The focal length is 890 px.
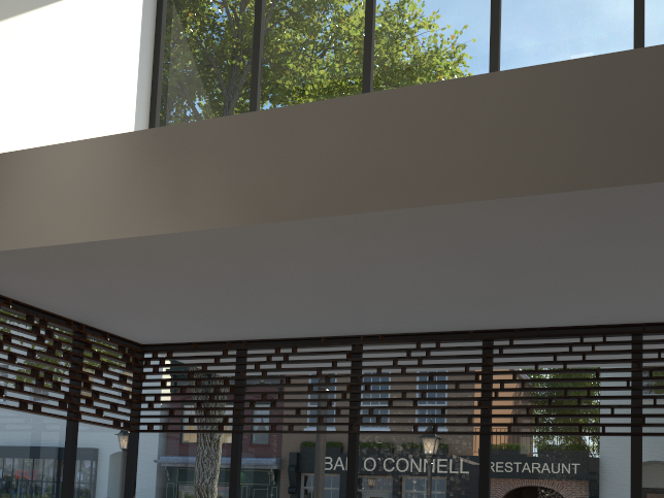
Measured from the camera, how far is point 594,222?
367 cm

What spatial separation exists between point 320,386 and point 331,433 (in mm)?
339

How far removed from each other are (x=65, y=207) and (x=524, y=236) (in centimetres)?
209

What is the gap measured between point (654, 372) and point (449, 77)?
237 cm

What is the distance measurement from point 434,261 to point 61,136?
302 centimetres

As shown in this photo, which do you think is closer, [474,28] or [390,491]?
[390,491]

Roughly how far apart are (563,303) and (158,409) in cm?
298

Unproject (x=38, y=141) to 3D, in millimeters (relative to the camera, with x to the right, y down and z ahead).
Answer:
(-1886, -680, 5825)

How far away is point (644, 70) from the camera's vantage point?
340 cm

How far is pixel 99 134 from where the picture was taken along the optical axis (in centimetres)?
647

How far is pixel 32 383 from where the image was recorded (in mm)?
5470

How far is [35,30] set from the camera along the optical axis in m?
5.93

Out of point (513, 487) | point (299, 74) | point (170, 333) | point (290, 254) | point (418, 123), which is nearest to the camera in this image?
point (418, 123)

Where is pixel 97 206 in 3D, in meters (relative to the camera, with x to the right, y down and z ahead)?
(-1.08, -0.19, 4.14)

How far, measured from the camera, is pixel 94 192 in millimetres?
4170

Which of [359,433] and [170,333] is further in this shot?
[170,333]

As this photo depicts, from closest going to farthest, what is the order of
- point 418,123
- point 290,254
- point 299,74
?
point 418,123 < point 290,254 < point 299,74

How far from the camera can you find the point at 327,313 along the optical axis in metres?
5.35

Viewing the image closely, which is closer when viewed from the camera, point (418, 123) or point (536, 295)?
point (418, 123)

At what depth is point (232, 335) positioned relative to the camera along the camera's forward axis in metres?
6.08

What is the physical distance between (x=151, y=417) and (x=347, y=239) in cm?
299

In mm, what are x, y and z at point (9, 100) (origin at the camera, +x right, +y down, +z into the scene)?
(-1984, -901, 5612)

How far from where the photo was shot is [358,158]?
3.71 meters
